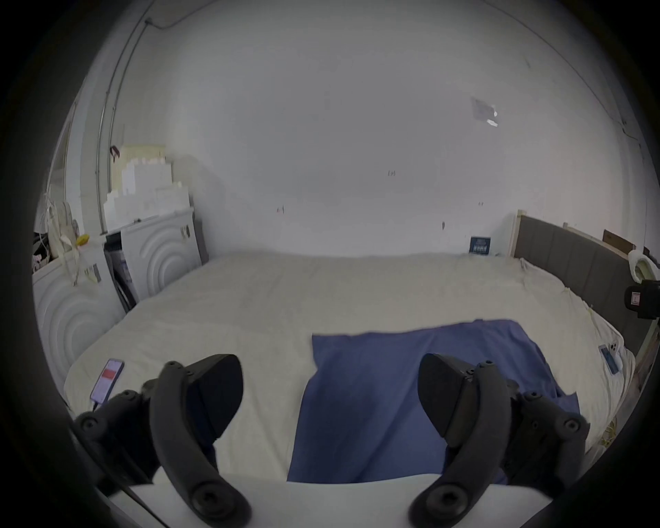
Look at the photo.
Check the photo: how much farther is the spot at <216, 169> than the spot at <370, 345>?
roughly 23.5 inches
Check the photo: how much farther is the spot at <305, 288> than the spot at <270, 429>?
roughly 19.1 inches
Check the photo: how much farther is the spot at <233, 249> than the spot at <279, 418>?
roughly 38.0 inches
